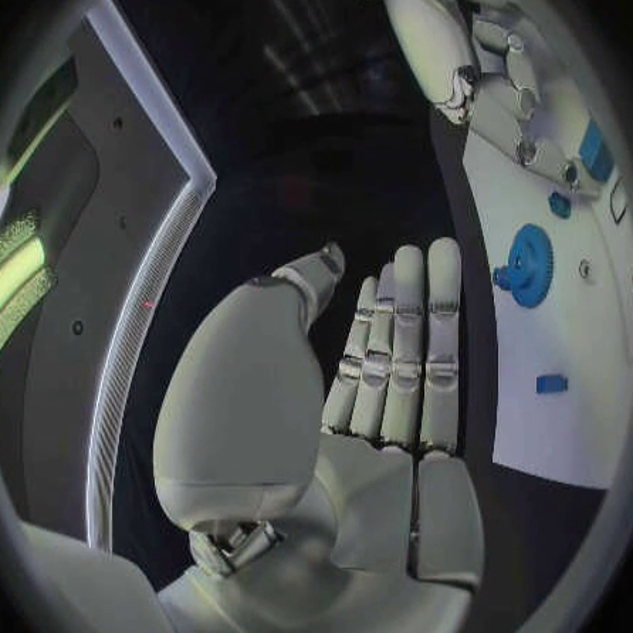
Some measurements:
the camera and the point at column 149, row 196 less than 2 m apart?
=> yes
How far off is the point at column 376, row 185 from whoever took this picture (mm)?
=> Its depth is about 856 mm.
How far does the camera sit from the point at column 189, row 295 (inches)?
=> Around 42 in.
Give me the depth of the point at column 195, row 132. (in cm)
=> Maybe 116 cm.
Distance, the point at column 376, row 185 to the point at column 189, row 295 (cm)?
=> approx 120 cm
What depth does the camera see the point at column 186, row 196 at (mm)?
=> The point at column 186, row 196 sits about 1325 mm away.
